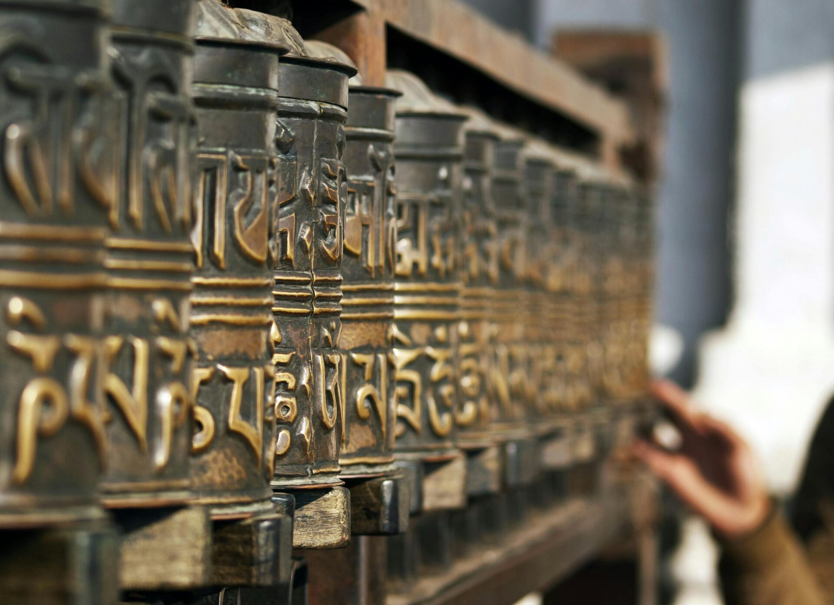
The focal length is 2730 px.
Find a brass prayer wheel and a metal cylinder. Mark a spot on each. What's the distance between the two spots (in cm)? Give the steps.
Brass prayer wheel: pixel (309, 284), depth ≈ 156.9 cm
Metal cylinder: pixel (234, 275), depth ≈ 143.3 cm
Gap across the image ≈ 3.4 cm
Depth gap = 156.9 - 143.3 = 13.6 cm
Distance = √(gap across the image² + depth gap²) = √(3.4² + 13.6²) = 14.0 cm
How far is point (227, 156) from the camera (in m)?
1.430
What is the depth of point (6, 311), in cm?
123.6
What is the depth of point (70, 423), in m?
1.247
